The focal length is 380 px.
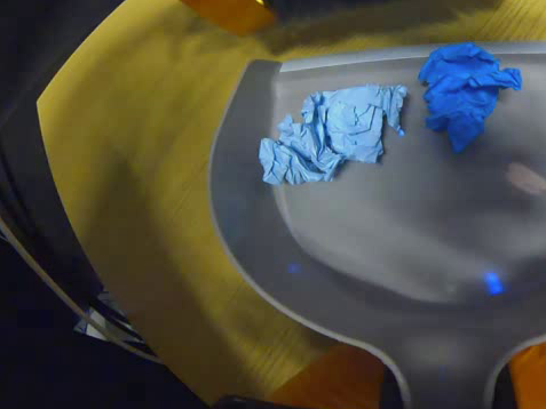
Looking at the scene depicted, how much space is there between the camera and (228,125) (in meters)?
0.171

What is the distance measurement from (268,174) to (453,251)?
3.70 inches

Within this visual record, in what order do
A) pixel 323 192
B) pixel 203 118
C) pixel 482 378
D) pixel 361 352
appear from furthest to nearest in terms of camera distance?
pixel 203 118 → pixel 323 192 → pixel 361 352 → pixel 482 378

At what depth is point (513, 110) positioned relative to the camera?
12.8 cm

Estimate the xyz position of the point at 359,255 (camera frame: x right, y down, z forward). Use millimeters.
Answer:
(37, 25, 154)

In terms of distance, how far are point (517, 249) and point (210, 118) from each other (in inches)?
8.26

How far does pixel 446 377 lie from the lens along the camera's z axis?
9.1 cm

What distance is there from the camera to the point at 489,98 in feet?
0.423

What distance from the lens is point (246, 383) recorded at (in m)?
0.193

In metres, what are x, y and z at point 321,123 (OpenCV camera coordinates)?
(0.022, -0.043, 0.168)

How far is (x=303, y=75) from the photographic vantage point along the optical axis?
7.13 inches

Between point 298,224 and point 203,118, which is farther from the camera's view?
point 203,118

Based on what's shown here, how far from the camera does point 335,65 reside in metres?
0.170

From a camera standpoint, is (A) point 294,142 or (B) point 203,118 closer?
(A) point 294,142

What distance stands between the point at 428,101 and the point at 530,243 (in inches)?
3.30

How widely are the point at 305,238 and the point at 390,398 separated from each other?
0.096 m

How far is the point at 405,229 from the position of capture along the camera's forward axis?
0.147 metres
